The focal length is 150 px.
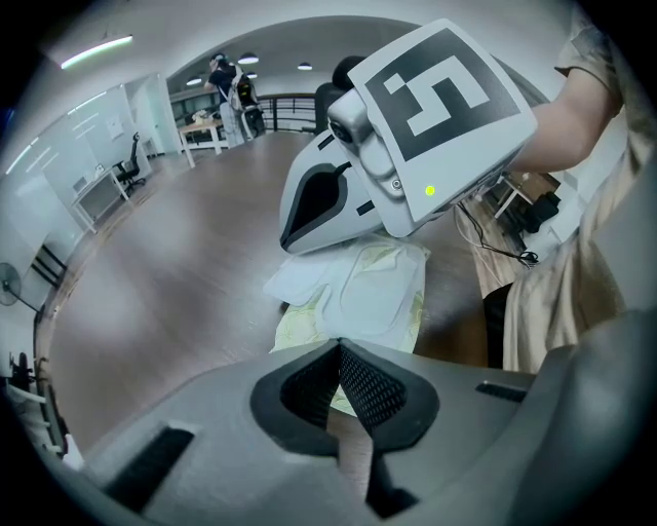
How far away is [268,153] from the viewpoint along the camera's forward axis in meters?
0.42

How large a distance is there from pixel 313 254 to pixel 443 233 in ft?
0.92

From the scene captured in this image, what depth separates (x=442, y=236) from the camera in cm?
26.8

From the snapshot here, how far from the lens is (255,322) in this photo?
14.9 centimetres

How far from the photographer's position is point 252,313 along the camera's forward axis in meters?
0.15

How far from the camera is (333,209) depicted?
11.6 cm

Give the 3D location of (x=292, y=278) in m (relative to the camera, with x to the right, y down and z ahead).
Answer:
(-0.039, 0.015, 0.142)

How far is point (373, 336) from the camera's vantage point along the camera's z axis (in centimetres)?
11.3

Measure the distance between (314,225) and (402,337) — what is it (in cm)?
11.9

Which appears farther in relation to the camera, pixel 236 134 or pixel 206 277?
pixel 236 134

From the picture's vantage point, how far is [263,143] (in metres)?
0.49

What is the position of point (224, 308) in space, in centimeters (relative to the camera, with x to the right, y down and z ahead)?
(-12.4, 5.2, 15.1)

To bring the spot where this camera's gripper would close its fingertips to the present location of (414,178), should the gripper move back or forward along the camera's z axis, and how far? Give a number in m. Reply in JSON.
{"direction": "back", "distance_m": 0.041}

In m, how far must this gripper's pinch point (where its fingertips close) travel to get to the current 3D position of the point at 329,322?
0.01

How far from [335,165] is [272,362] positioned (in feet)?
0.44

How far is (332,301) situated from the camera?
0.12 meters

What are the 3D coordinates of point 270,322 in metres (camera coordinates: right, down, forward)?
(-0.067, 0.062, 0.152)

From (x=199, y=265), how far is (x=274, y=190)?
0.20 metres

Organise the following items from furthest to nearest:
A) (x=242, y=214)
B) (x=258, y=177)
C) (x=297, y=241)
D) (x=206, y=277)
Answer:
1. (x=258, y=177)
2. (x=242, y=214)
3. (x=206, y=277)
4. (x=297, y=241)

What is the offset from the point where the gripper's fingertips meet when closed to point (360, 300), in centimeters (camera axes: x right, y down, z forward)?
(1.4, -2.4, 1.1)

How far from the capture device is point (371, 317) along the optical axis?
0.12 meters

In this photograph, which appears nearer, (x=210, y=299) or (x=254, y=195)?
(x=210, y=299)

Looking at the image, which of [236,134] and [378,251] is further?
[236,134]

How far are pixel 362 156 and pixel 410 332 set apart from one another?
13.5cm

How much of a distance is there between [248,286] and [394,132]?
19.7 centimetres

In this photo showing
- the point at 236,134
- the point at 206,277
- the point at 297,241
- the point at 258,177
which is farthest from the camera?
the point at 236,134

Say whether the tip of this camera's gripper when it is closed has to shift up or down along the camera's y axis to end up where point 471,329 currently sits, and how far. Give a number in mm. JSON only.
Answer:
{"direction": "down", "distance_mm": 39}
